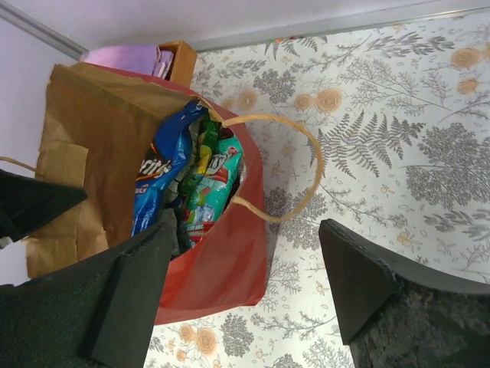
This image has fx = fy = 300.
Prompt: Quick one: lateral offset from the jaws to the bag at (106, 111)?
A) 0.197 m to the right
B) 0.197 m to the left
Response: B

Prompt: Would a 0.11 m advance of the TCP along its approach vector fall short of the bag?
A) Yes
B) No
Response: A

